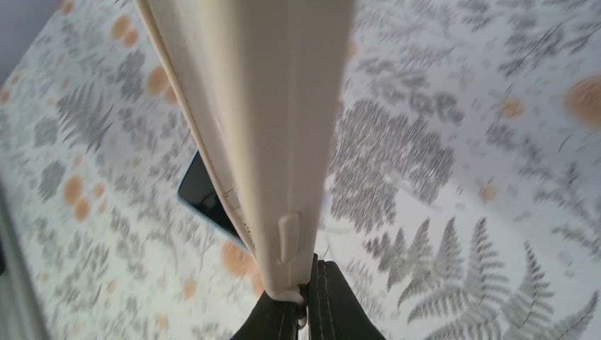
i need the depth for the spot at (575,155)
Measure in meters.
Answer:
0.204 m
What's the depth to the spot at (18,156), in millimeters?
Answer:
493 mm
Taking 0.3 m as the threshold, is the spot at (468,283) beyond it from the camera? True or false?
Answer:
False
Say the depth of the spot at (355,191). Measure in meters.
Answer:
0.259 m
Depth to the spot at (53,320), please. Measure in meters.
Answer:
0.374 m
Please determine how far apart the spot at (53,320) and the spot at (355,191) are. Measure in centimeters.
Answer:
40.8 cm
